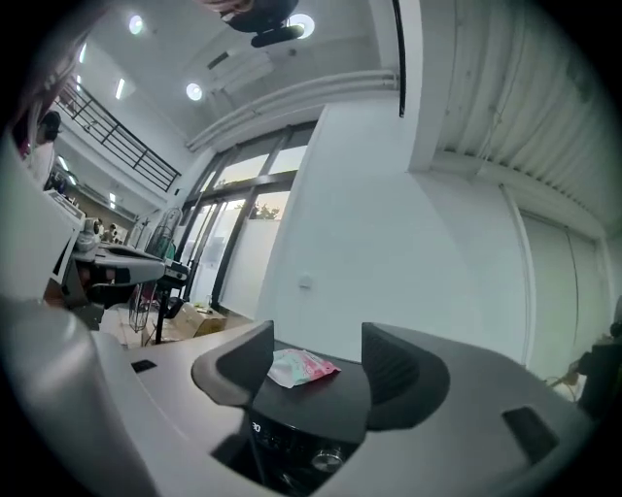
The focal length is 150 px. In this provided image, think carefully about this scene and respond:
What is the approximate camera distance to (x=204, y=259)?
230.3cm

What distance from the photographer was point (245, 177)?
2788 millimetres

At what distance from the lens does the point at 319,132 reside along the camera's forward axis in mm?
1962

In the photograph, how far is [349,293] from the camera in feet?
3.605

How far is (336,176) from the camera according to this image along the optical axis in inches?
60.13

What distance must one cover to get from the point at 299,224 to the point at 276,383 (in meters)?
1.284

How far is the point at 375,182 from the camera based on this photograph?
1.347 metres

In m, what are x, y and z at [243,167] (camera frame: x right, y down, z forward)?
(-1.679, -2.003, 3.031)

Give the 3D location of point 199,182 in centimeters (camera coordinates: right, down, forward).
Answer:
(-372.6, -221.9, 381.3)

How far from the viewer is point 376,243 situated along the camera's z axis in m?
1.157

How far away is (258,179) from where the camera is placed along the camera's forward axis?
2.433 m

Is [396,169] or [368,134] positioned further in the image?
[368,134]

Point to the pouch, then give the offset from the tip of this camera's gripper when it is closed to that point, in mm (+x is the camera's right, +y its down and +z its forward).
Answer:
(299, 369), offset (-41, 378, 331)

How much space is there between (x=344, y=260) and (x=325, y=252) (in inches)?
7.29

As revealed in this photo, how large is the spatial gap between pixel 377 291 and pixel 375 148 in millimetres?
1694

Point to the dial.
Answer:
[328,458]

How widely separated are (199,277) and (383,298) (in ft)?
9.382

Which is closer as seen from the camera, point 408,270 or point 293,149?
point 408,270

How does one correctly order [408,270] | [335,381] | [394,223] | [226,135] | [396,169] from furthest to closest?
[226,135], [396,169], [394,223], [408,270], [335,381]
